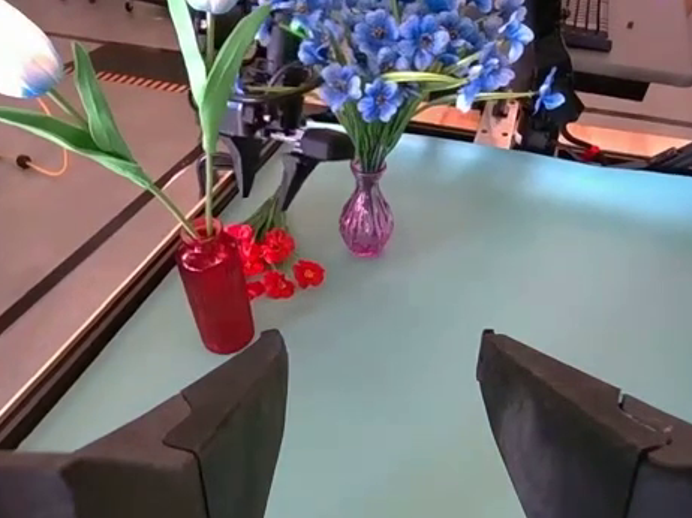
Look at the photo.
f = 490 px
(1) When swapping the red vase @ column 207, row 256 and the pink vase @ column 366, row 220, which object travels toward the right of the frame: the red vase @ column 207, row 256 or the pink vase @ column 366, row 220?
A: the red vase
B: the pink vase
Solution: A
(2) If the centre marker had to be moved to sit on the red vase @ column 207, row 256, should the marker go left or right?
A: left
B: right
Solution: A
